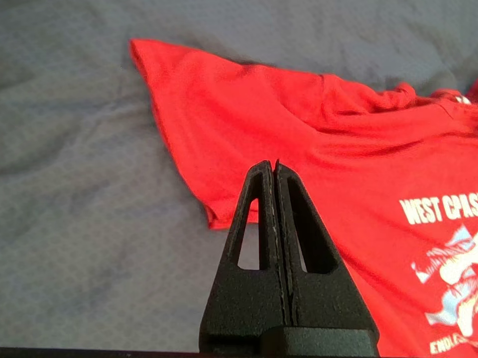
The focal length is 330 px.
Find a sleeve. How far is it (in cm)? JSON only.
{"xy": [233, 108], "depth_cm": 25.1}
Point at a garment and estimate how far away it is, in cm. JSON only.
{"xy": [429, 172], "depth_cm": 34.5}
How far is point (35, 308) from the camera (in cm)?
20.8
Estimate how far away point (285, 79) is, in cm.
27.8
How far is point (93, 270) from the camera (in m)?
0.217
